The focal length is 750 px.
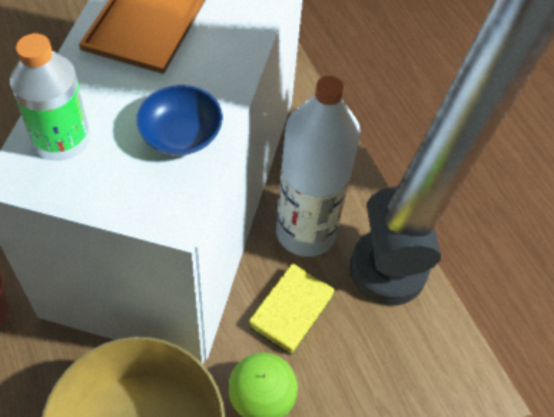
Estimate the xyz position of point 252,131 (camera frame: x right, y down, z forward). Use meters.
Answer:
(-0.029, -0.091, 0.877)

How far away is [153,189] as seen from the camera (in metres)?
0.750

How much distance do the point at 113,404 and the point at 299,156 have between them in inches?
15.22

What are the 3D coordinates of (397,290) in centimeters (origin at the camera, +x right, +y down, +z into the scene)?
(15.8, 10.7, 100.2)

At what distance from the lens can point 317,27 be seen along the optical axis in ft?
7.848

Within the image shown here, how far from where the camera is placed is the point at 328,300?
3.321 ft

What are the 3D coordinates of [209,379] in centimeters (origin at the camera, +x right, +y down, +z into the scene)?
(-7.6, 19.1, 84.4)

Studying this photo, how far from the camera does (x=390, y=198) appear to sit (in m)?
0.944

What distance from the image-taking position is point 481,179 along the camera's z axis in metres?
2.104

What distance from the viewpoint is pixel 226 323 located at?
39.43 inches

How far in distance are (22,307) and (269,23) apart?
50.1cm

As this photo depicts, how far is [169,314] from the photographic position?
85.7 cm

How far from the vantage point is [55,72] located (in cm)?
68.0

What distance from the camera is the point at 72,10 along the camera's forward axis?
1.301m
